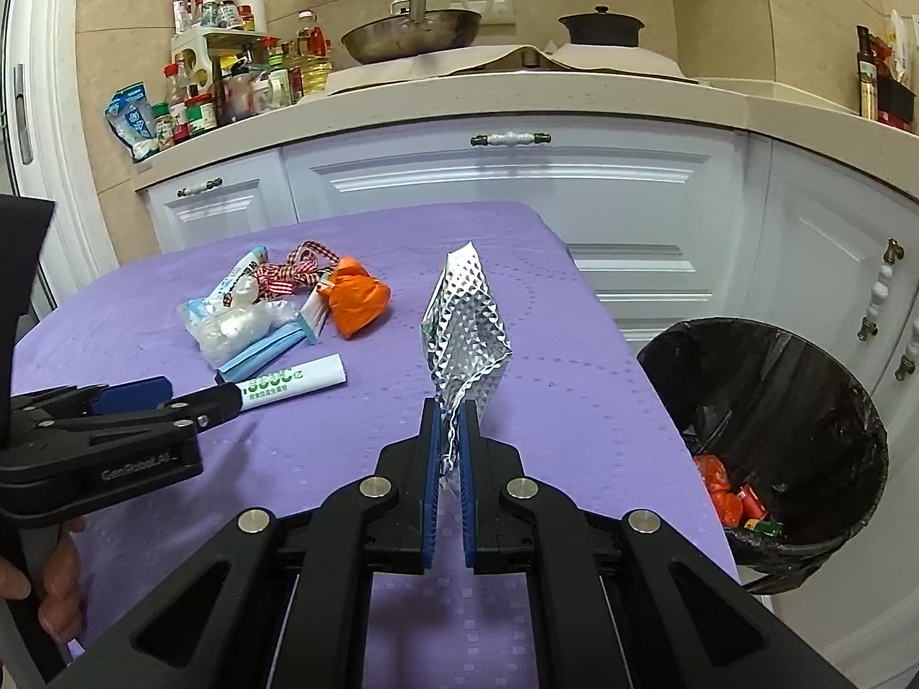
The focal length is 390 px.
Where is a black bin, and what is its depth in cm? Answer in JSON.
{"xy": [750, 394], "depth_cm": 33.4}
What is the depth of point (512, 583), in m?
0.11
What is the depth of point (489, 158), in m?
0.57
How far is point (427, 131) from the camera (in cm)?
55.3
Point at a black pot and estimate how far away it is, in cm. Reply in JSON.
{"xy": [606, 28], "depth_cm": 60.7}
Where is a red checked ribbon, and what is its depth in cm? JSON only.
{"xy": [299, 271], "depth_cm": 30.8}
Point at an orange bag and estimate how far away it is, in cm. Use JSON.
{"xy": [356, 297], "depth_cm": 24.1}
